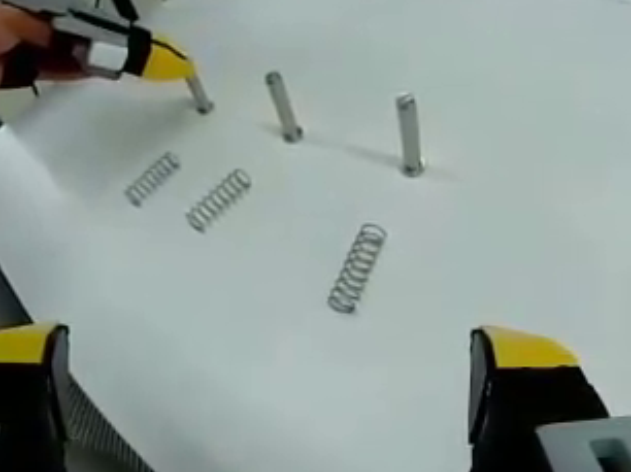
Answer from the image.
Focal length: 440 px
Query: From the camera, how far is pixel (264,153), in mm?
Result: 337 mm
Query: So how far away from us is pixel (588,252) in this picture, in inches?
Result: 8.6 in
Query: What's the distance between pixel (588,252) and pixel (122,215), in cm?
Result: 33.5 cm
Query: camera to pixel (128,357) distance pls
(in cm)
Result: 24.7 cm
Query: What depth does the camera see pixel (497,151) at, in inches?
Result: 11.1 in
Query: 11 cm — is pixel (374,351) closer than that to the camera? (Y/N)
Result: N
